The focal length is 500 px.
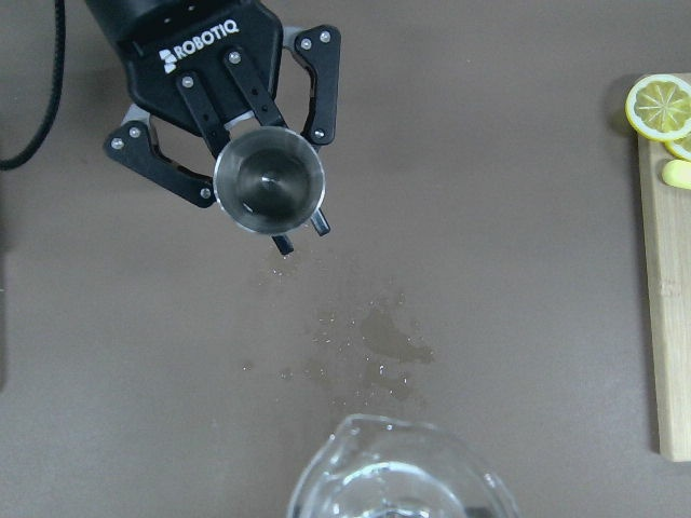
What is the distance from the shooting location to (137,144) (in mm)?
249

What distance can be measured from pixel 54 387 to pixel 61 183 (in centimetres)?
17.9

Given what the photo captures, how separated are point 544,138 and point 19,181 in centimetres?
47.1

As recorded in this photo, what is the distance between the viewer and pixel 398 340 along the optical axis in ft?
1.43

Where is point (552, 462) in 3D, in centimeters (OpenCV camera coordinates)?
(17.7, 17.7, 43.0)

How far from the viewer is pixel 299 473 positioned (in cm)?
42.8

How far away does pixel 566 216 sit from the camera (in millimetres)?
444

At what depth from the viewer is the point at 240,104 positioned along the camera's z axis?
0.837ft

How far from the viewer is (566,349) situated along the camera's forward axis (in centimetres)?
43.6

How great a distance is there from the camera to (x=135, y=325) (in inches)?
17.16

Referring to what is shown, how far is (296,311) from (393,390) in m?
0.11

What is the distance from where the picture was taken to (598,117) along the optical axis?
45.0 cm

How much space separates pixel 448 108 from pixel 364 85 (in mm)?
79

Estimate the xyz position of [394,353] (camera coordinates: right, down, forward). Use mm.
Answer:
(42, 84, 435)

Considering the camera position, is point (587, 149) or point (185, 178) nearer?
point (185, 178)

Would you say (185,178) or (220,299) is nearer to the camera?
(185,178)

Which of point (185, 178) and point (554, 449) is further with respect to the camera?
point (554, 449)

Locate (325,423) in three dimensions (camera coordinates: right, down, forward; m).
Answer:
(-0.018, 0.144, 0.431)

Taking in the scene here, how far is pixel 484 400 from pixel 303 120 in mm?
294

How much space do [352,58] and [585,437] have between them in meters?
0.39

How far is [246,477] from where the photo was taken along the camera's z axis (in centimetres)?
42.7
